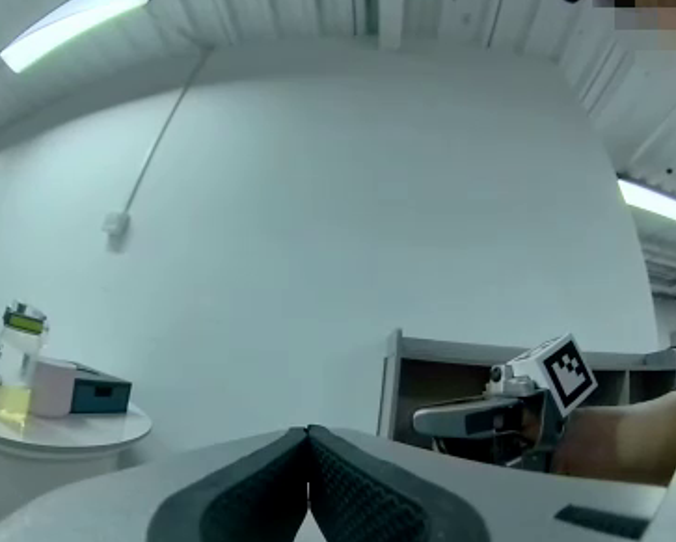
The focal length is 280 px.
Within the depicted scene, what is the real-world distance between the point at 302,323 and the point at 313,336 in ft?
0.153

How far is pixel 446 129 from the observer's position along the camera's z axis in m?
0.987

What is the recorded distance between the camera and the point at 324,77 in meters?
1.127

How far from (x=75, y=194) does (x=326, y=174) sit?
3.873 feet

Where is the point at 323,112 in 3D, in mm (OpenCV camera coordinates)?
(-45, -622, 1034)

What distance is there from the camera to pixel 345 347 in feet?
2.343

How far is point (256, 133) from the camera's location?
100.8 cm

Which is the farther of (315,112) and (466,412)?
(315,112)

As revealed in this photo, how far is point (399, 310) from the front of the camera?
0.747 m

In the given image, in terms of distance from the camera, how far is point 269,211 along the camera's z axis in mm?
870

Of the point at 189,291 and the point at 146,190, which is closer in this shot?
the point at 189,291

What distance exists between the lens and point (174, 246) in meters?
0.837

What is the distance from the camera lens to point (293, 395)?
0.669 m

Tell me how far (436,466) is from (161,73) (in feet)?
6.614

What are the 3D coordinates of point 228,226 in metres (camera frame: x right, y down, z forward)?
(-0.349, -0.148, 0.855)

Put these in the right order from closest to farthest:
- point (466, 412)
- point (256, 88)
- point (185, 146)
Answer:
point (466, 412), point (185, 146), point (256, 88)

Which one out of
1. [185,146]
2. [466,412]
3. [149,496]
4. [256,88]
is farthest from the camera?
[256,88]

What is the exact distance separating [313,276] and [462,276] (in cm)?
41.9

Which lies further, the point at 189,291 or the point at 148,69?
the point at 148,69

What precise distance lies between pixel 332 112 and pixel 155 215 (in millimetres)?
776

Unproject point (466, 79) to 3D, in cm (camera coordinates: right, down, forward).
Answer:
(59.5, -85.7, 111.3)

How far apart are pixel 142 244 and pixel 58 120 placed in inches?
63.44

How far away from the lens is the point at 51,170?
106.2cm
